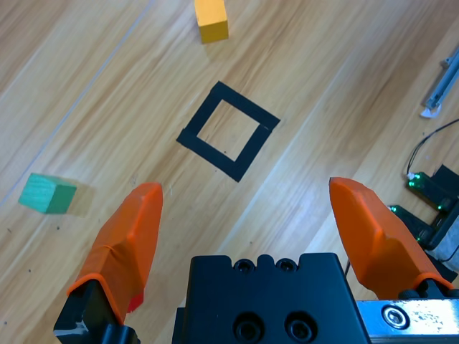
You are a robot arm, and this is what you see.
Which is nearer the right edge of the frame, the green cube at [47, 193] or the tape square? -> The tape square
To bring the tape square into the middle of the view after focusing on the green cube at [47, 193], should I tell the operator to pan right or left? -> Right
